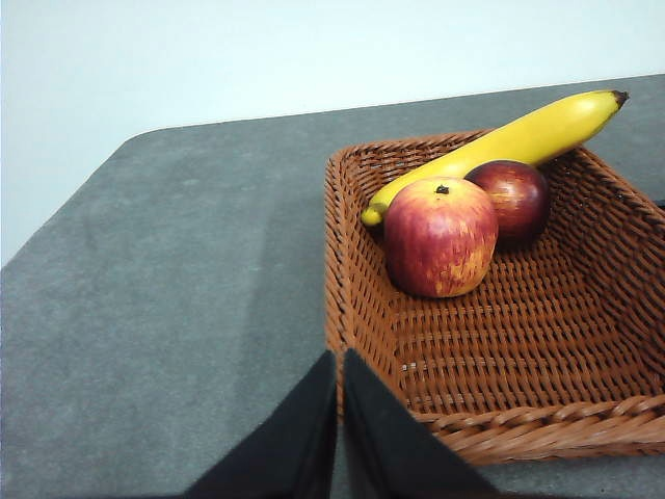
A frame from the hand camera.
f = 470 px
Query: If you read the photo like a line of English text, does the red-and-yellow apple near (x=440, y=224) come before or after the middle?
Result: After
Query: In a selfie-style mirrored version of this photo, is the red-and-yellow apple on the left side?
Result: Yes
